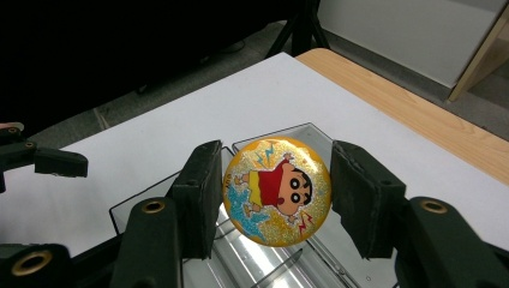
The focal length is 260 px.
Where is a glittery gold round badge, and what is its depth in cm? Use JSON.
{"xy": [276, 183], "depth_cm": 8.6}
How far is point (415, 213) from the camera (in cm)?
6.1
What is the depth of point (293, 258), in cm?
21.7
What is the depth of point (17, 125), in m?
0.231
